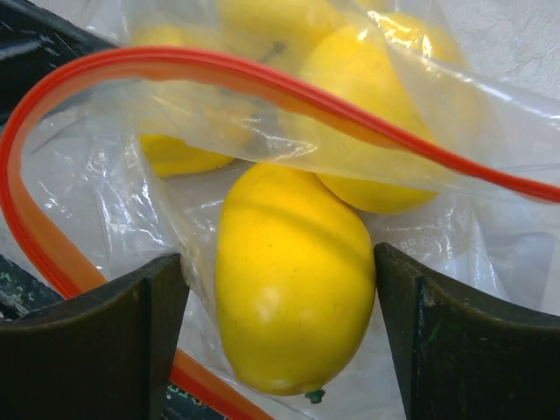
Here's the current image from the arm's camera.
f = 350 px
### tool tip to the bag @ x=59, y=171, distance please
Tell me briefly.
Measured from the fingertips, the bag is 19.8 cm away.

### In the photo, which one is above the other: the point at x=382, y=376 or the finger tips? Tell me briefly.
In the photo, the finger tips are above the point at x=382, y=376.

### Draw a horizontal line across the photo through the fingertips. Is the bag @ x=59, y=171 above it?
Yes.

